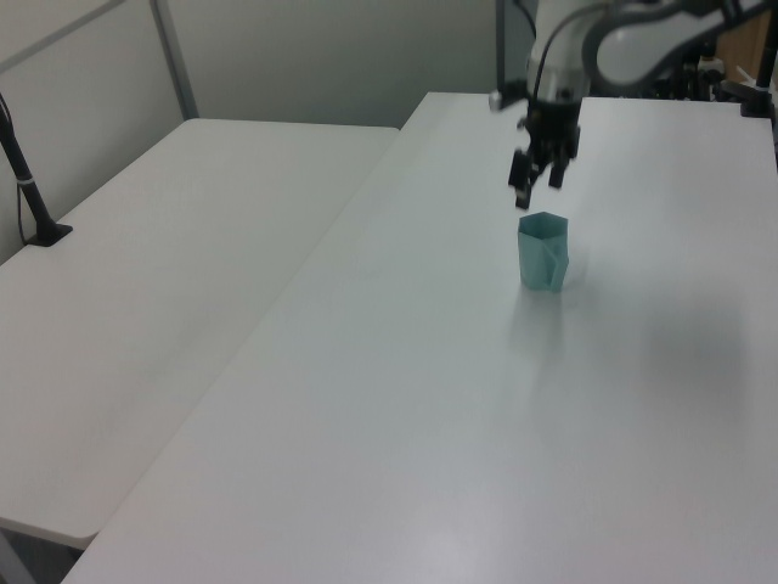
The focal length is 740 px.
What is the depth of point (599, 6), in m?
0.954
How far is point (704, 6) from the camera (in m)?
0.832
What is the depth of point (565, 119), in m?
1.046
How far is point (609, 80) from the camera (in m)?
0.897
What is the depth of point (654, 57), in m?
0.868
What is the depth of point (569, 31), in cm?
96.3
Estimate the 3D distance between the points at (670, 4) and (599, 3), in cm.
12.1
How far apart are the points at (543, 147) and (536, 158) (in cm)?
1.9
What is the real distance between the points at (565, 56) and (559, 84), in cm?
3.8
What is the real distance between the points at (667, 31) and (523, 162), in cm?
27.5
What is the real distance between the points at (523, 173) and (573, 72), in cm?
15.5
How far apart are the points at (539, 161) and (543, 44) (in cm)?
17.2
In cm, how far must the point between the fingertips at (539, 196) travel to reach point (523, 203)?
5.7
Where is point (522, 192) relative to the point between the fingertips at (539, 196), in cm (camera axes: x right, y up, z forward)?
-3.5, -0.1, -4.9
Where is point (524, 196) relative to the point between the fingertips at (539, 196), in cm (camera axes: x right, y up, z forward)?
-3.2, -0.7, -5.1
